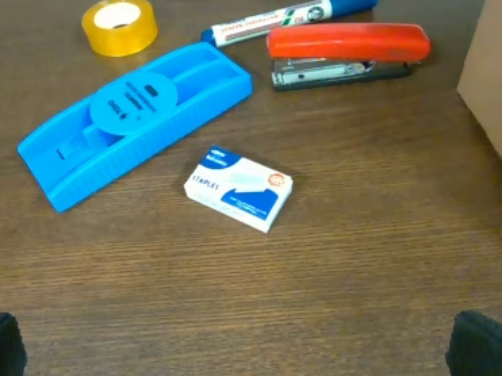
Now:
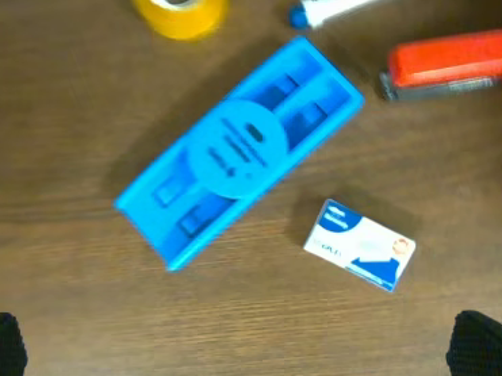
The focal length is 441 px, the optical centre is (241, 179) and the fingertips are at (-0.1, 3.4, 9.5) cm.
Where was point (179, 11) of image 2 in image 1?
[114, 31]
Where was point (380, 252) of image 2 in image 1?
[256, 184]
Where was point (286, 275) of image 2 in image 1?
[167, 221]
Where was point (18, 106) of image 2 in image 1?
out of view
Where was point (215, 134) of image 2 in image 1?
[117, 92]
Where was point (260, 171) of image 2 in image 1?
[149, 115]
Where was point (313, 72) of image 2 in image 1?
[209, 59]
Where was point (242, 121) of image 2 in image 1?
[142, 83]
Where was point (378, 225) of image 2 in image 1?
[256, 163]
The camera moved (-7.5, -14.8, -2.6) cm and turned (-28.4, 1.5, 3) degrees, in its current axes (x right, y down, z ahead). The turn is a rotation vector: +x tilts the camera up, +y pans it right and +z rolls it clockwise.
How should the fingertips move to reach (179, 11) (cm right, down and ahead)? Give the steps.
Match in image 1: (114, 31)
Lens distortion: small
Without the rotation = (114, 31) rotated by (28.4, -1.5, -3) degrees = (32, -285)
Disparity in y = -285 - 11 = -296 px
Pixels from centre = -285 - 179 = -464 px
Depth = (focal length * move down - pixels from centre * move ahead) / disparity = (441 * (-14.8) - (-464) * (-2.6)) / (-296) = (-6526.8 - 1206.4) / (-296) = -7733.2 / (-296) = 26.1 cm
Right of the camera = (x - centre x) * depth / focal length = (179 - 241) * 26.1 / 441 = -3.7 cm
Down from the camera = (y - centre y) * depth / focal length = (11 - 179) * 26.1 / 441 = -9.9 cm
Offset = (right, down, depth) - fingertips = (-3.7, -9.9, 26.1) - (-0.1, 3.4, 9.5) = (-3.6, -13.3, 16.6) cm
Is that point where the fingertips would close? no
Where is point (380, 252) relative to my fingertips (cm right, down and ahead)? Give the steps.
Match in image 1: (256, 184)
Lens distortion: small
Without the rotation = (256, 184) rotated by (28.4, -1.5, -3) degrees = (239, -53)
Disparity in y = -53 - 252 = -305 px
Pixels from centre = -53 - 179 = -232 px
Depth = (focal length * move down - pixels from centre * move ahead) / disparity = (441 * (-14.8) - (-232) * (-2.6)) / (-305) = (-6526.8 - 603.2) / (-305) = -7130 / (-305) = 23.4 cm
Right of the camera = (x - centre x) * depth / focal length = (380 - 241) * 23.4 / 441 = 7.4 cm
Down from the camera = (y - centre y) * depth / focal length = (252 - 179) * 23.4 / 441 = 3.9 cm
Offset = (right, down, depth) - fingertips = (7.4, 3.9, 23.4) - (-0.1, 3.4, 9.5) = (7.5, 0.5, 13.9) cm
Is that point where the fingertips would close? no
